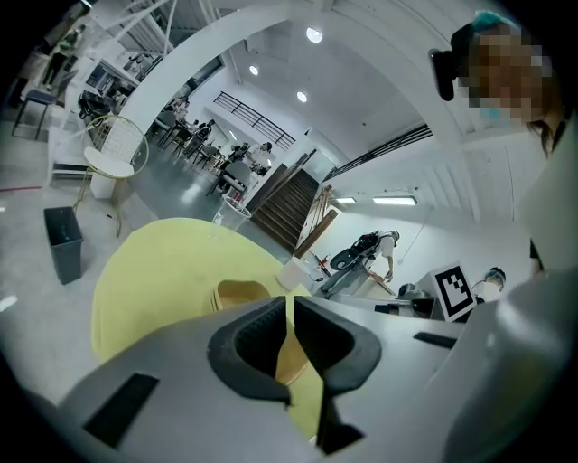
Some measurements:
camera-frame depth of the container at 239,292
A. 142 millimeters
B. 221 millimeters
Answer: B. 221 millimeters
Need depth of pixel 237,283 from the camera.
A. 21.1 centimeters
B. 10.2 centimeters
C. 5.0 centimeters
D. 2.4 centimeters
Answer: A. 21.1 centimeters
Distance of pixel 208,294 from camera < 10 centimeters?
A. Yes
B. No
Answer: B. No
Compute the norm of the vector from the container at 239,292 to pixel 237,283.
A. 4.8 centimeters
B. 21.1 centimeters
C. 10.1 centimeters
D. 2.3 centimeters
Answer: D. 2.3 centimeters
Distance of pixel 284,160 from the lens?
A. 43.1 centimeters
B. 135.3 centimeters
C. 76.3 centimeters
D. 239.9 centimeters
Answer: D. 239.9 centimeters
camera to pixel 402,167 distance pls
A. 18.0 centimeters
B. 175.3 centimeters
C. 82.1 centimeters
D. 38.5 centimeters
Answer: B. 175.3 centimeters
